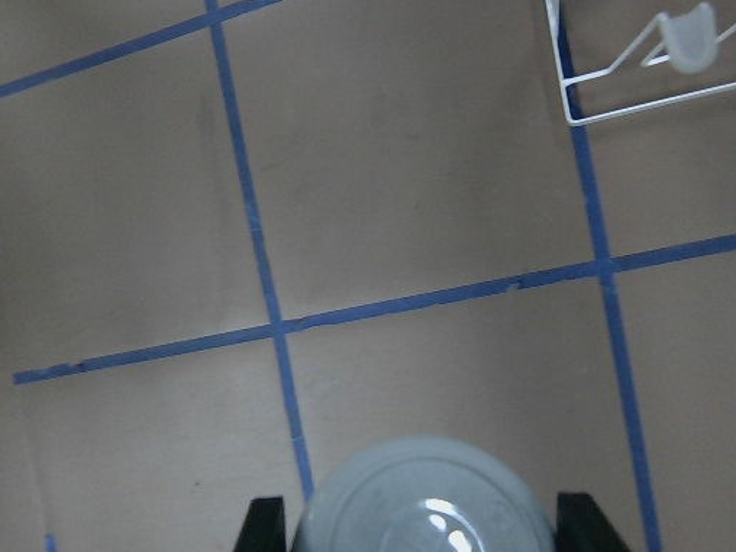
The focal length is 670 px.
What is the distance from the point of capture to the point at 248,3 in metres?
0.50

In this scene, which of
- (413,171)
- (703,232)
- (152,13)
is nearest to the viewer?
(703,232)

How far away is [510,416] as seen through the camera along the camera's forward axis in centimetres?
46.5

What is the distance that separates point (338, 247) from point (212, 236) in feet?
0.34

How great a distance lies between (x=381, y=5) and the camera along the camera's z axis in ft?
1.54

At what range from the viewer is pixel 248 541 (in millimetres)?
132

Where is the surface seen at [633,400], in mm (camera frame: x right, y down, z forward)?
(177, 83, 442)

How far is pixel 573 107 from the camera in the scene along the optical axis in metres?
0.44

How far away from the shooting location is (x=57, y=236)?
55.7cm

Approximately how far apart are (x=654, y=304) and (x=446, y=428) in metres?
0.16

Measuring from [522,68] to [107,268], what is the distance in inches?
13.96

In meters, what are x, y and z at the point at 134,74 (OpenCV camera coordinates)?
(-0.183, -0.158, 0.528)

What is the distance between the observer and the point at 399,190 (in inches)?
18.74

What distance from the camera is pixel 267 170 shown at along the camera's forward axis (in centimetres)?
50.2

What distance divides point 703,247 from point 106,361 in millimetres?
456

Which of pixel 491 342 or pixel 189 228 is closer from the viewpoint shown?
pixel 491 342

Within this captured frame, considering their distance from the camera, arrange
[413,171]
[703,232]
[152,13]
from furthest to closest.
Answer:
1. [152,13]
2. [413,171]
3. [703,232]

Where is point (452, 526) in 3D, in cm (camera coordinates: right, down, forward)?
(1.9, 5.7, 15.1)

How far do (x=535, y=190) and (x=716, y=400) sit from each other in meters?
0.18

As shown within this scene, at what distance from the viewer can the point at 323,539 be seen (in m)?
0.15

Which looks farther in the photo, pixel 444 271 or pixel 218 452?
pixel 218 452

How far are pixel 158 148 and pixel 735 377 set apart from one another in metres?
0.44

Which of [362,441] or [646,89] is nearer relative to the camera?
[646,89]
